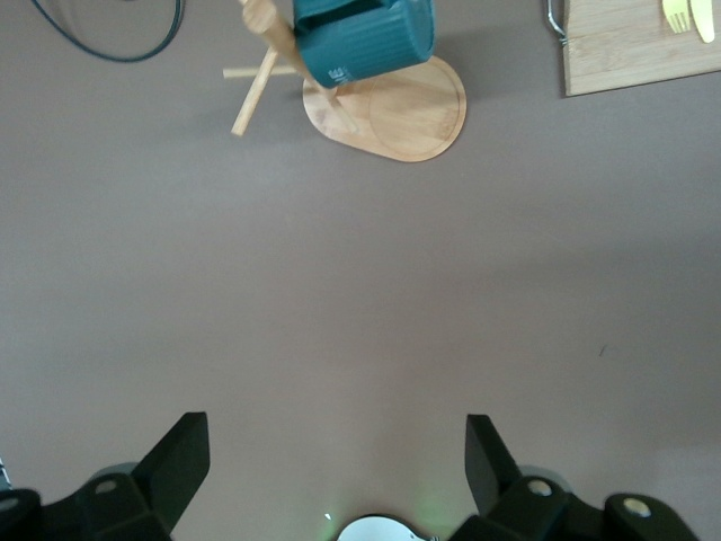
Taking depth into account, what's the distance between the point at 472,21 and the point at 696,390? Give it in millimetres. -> approximately 611 mm
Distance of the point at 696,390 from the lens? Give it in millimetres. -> approximately 636 mm
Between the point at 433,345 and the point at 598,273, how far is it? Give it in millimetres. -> approximately 255 mm
